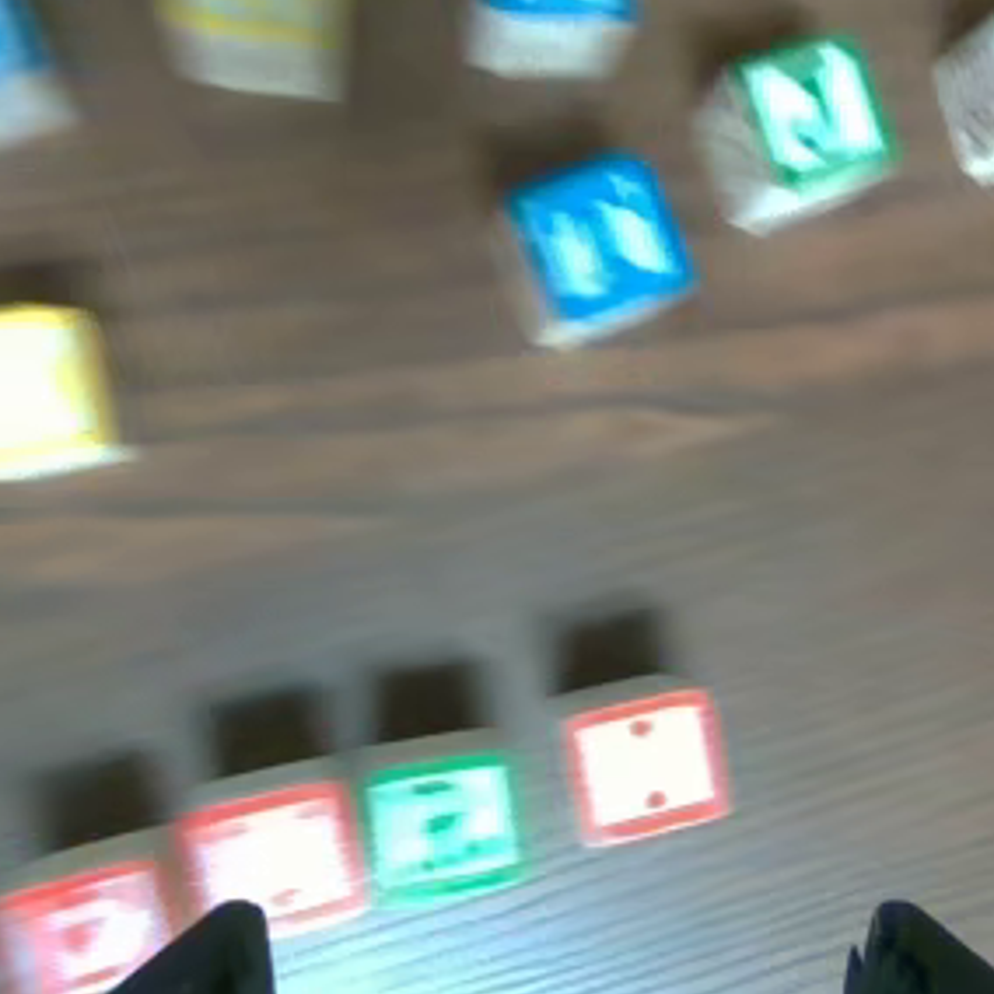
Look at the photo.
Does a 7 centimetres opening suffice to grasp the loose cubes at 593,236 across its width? Yes.
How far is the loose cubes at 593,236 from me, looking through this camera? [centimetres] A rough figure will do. About 25 centimetres.
